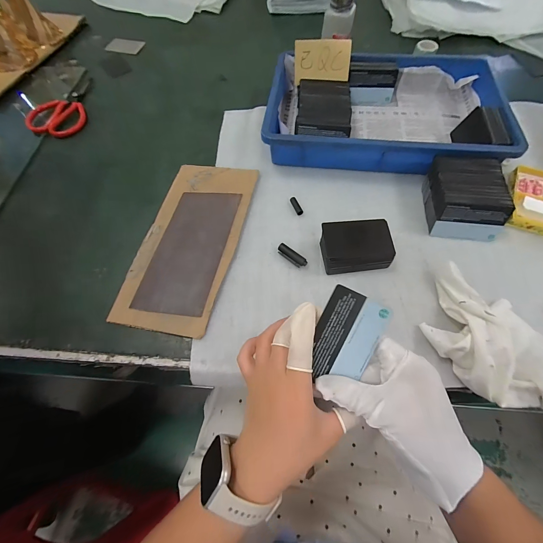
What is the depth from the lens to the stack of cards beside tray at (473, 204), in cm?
38.0
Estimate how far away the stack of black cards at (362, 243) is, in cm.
35.7
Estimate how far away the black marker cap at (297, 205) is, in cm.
41.3
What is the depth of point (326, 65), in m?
0.46
